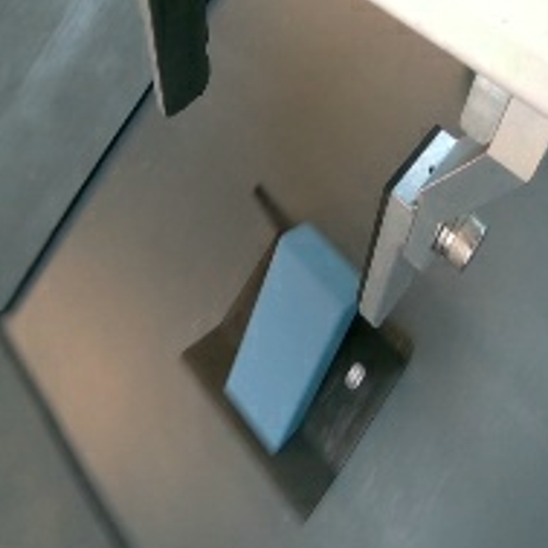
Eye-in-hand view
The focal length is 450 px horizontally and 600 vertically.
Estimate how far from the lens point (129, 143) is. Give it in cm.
40.9cm, roughly.

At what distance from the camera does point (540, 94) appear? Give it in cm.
It's roughly 6.3cm from the lens.

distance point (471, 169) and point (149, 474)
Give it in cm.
About 32.4cm.

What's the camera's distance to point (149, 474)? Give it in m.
Looks like 0.353m.

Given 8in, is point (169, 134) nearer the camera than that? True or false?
False.

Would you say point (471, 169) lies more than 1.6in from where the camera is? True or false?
True.

